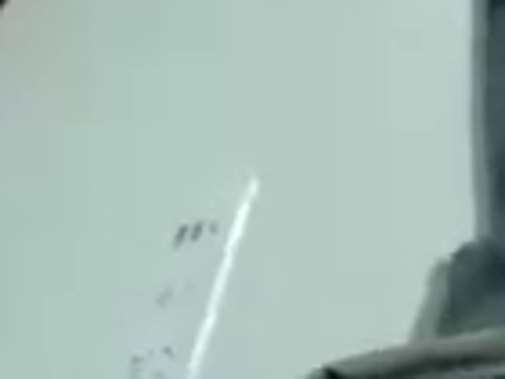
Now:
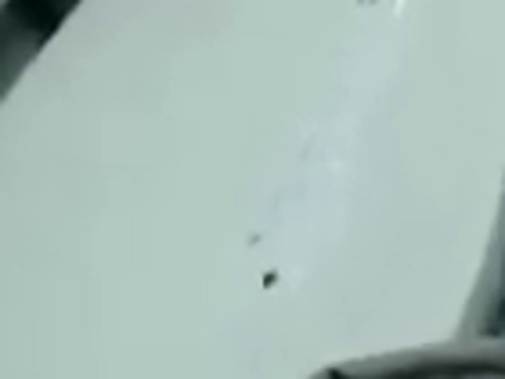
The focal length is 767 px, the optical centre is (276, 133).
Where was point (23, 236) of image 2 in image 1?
out of view
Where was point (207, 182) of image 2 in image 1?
out of view
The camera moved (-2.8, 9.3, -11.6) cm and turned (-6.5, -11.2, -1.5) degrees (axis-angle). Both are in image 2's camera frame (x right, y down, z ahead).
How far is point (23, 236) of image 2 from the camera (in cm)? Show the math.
In image 1: out of view, so can't triangulate
Depth ≈ 60.5 cm
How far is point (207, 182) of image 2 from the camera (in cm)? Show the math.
In image 1: out of view, so can't triangulate
Depth ≈ 48.3 cm
